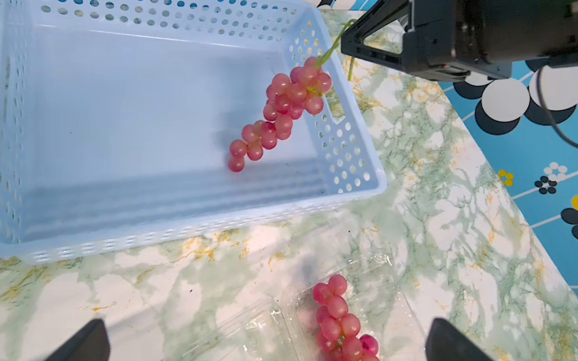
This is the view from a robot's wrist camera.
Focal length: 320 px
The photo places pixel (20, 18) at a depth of 26.5 centimeters.
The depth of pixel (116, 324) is 26.2 centimeters.
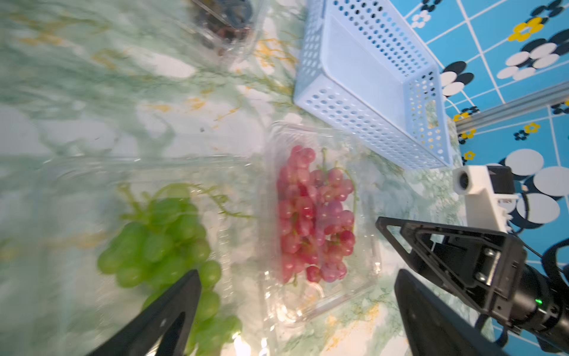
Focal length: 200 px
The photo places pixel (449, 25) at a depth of 46.2 centimeters.
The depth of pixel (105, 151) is 16.8 centimeters.
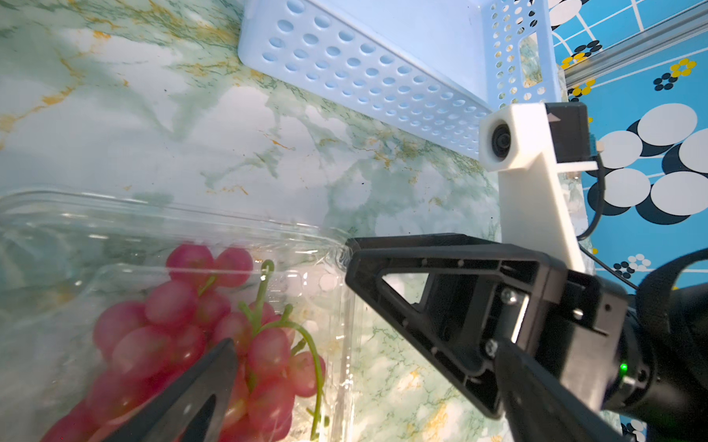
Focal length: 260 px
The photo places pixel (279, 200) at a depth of 18.4 centimeters.
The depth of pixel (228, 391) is 10.1 centimeters.
